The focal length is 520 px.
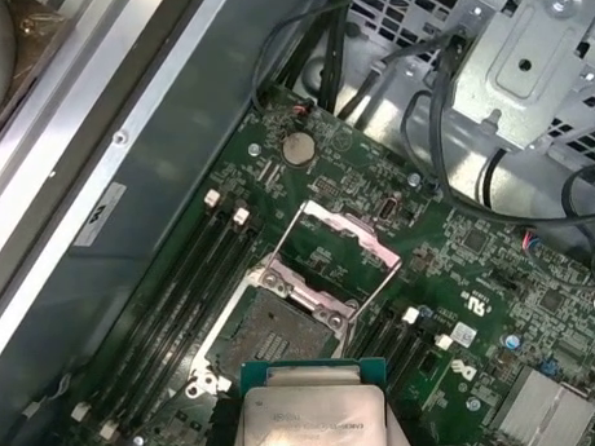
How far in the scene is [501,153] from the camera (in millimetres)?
325

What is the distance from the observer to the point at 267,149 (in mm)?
321

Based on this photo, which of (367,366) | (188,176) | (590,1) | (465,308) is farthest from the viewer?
(465,308)

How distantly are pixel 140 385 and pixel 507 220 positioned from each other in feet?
0.797

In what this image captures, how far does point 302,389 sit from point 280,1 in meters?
0.200

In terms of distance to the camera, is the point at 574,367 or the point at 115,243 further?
the point at 574,367

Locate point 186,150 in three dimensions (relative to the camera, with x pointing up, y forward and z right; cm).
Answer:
(3.7, 26.2, -5.7)

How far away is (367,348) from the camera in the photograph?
0.311 m

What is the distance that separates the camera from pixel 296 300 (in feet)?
1.013

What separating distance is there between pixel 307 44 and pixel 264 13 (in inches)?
3.51

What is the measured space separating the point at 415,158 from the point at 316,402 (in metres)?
0.200

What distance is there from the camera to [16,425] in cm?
26.0

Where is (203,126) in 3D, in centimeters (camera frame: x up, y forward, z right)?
(5.0, 26.5, -4.9)

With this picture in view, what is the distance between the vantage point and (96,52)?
351 mm

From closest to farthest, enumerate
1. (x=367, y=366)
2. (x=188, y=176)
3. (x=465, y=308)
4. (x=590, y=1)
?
(x=367, y=366) < (x=590, y=1) < (x=188, y=176) < (x=465, y=308)

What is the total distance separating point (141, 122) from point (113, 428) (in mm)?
201

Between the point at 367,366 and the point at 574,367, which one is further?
the point at 574,367

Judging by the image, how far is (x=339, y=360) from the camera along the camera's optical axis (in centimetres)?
16.5

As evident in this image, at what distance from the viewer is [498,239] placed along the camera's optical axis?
1.044ft

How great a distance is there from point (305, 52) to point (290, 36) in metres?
0.023

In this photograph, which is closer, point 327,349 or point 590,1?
point 590,1

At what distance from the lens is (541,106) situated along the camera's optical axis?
0.241 metres

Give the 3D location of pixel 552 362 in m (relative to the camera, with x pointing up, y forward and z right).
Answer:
(-0.085, 0.312, 0.155)
